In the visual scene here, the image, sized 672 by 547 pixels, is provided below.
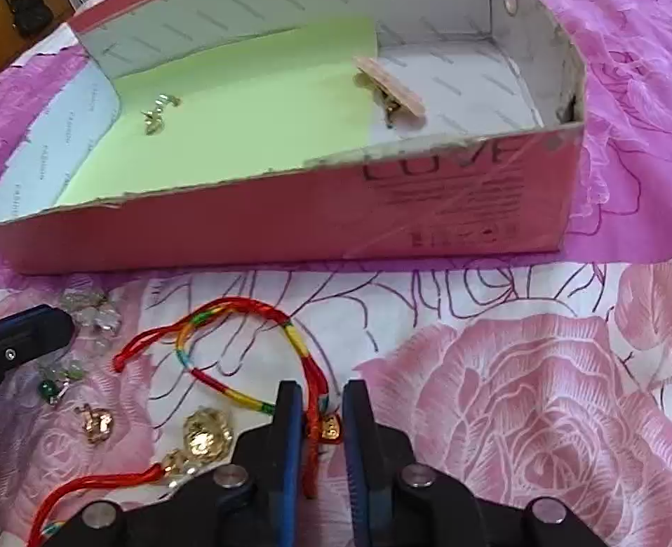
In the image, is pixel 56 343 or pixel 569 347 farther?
pixel 56 343

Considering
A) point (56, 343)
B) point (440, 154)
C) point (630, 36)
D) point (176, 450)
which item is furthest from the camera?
point (630, 36)

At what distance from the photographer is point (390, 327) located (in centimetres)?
13.1

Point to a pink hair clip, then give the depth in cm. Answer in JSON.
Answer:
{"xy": [392, 90], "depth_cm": 18.2}

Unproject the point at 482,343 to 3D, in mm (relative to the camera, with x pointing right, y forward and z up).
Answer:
(44, 122, -21)

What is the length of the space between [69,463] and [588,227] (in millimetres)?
208

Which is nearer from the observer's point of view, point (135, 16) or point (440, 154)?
point (440, 154)

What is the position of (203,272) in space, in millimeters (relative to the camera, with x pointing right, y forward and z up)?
(-51, 161, 0)

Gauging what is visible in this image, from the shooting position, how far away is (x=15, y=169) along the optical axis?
19.5 centimetres

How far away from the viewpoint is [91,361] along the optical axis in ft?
0.508

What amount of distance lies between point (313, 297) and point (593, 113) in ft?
0.491

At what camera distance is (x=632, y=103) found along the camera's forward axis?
0.522 feet

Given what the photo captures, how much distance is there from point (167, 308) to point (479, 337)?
0.113 m

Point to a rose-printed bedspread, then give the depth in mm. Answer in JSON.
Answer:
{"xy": [669, 361], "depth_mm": 98}

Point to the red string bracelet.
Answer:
(248,340)

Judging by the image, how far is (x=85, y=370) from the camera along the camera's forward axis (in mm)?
153

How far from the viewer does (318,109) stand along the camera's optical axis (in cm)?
20.7

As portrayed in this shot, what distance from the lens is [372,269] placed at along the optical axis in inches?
5.70

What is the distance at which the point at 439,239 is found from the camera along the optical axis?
0.131 meters

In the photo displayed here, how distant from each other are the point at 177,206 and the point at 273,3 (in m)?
0.166
